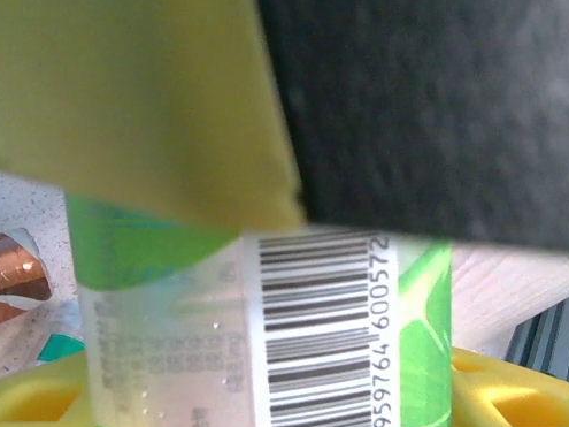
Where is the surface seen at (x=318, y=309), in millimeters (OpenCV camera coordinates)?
(4, 11, 51)

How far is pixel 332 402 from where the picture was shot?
0.052 m

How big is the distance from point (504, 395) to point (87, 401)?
0.211 feet

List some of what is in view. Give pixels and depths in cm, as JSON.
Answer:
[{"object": "green bottle", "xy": [258, 363], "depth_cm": 5.1}]

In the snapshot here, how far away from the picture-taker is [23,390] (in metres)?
0.069

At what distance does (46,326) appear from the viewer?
32.8cm

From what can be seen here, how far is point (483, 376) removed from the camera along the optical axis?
0.075 meters

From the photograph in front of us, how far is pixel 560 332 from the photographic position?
1.795 feet

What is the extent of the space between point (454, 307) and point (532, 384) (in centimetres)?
33.8

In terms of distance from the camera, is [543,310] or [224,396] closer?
[224,396]

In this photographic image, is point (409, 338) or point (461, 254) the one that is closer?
point (409, 338)

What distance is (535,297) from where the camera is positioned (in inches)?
14.05

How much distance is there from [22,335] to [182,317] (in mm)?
328

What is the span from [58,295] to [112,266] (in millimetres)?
339

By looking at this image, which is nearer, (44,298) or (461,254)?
(44,298)

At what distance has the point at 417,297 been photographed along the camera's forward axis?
0.054 metres

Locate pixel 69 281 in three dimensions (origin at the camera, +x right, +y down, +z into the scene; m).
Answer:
(-0.172, 0.054, 0.357)

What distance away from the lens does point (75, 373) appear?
0.244ft
